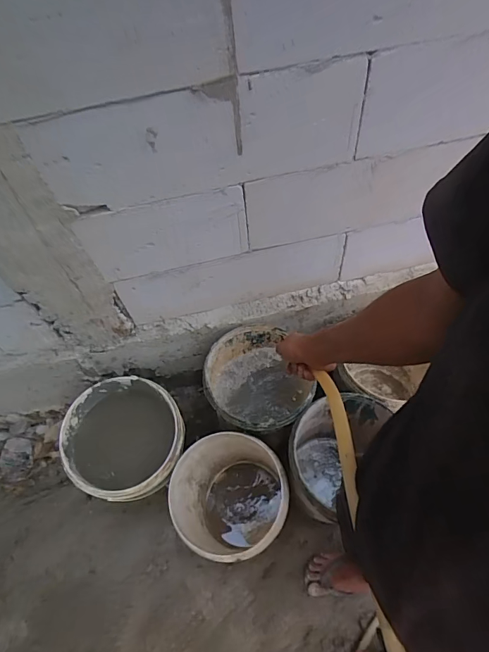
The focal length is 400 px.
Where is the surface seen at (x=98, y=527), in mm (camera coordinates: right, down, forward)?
(-451, 623, 1235)

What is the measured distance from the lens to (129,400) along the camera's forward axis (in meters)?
1.10

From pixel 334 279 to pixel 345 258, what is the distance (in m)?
0.08

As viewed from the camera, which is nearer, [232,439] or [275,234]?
[275,234]

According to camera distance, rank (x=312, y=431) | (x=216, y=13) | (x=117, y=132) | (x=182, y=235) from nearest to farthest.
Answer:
(x=216, y=13), (x=117, y=132), (x=182, y=235), (x=312, y=431)

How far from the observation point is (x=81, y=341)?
1101 mm

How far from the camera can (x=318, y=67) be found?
0.65 metres

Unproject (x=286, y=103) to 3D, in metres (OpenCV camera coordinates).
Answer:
(0.072, -0.381, 0.686)

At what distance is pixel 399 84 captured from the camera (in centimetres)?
70.6

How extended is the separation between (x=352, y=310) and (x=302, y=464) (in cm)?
51.7

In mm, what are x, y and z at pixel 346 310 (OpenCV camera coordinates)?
(309, -46, 1212)

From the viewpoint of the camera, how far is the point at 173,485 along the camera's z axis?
109.2 cm

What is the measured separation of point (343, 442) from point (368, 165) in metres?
0.58

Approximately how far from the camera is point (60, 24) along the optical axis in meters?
0.56

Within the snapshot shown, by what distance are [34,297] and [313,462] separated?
0.94 meters

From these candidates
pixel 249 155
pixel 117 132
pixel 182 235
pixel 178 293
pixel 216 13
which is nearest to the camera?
pixel 216 13

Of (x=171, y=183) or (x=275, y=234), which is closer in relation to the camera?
(x=171, y=183)

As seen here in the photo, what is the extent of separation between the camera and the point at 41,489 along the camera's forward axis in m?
1.29

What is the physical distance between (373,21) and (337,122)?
0.15 m

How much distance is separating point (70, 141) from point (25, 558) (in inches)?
47.43

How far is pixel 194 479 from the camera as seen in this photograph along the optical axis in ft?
3.83

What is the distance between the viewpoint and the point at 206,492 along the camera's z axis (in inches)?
49.48

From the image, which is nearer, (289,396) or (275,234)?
(275,234)
